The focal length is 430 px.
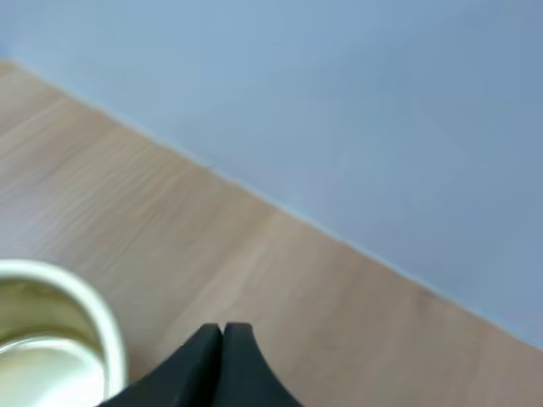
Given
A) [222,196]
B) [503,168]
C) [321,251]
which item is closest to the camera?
[503,168]

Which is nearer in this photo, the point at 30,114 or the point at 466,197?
the point at 466,197

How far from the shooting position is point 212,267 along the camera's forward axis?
1.075 ft

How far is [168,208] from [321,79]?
185mm

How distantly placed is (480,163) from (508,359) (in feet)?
0.495

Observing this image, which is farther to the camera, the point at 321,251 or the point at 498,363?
the point at 321,251

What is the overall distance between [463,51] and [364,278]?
183 millimetres

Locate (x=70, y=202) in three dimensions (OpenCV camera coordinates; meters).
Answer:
(-0.174, 0.000, 0.370)

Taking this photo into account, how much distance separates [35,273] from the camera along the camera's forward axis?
0.796 ft

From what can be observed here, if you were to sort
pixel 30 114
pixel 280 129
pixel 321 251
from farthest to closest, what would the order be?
pixel 30 114
pixel 321 251
pixel 280 129

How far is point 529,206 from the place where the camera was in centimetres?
21.4

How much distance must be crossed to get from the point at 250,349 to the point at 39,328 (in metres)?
0.228

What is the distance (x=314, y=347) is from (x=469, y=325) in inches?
4.39

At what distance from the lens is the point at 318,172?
0.977 ft

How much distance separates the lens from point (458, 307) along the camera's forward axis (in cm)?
30.3

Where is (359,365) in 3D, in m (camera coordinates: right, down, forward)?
(0.059, 0.108, 0.278)

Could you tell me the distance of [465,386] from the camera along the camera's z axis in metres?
0.269

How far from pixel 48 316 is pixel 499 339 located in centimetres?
29.8

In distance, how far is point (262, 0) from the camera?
0.228 meters

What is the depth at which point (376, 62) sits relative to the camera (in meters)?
0.212

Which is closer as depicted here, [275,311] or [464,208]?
[464,208]

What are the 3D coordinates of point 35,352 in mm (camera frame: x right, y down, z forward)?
(-152, 96, 269)

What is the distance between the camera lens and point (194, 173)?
38.9 cm
